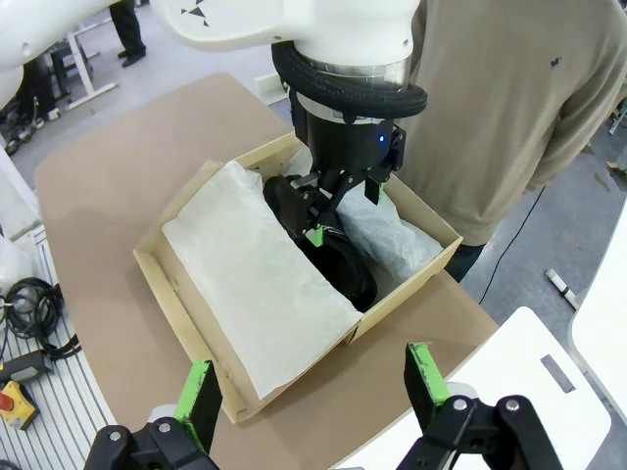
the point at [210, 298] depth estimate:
0.519 meters.
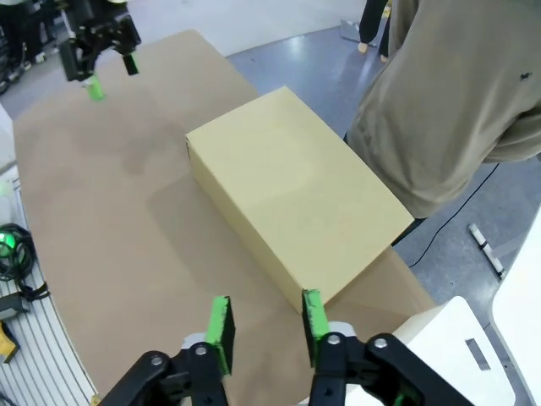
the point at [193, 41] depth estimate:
0.764 meters.
